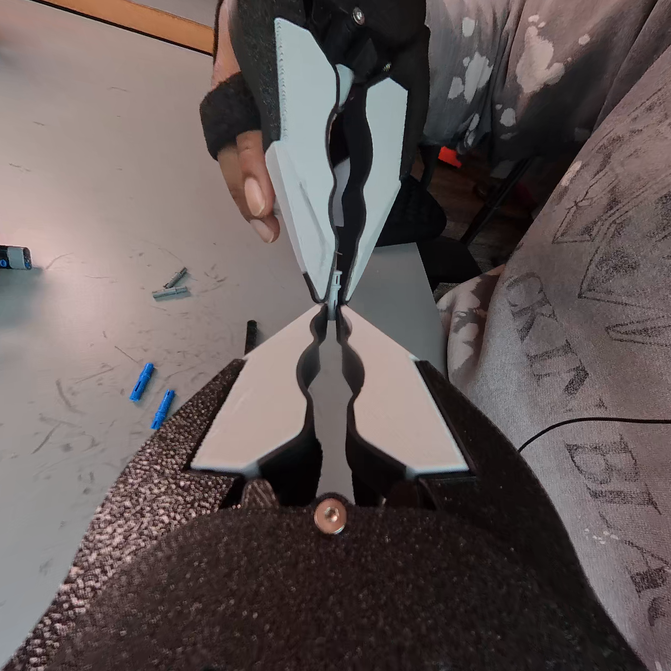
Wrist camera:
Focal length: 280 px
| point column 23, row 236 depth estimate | 21.0 cm |
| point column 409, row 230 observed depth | 32.2 cm |
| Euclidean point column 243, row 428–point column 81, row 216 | 27.5 cm |
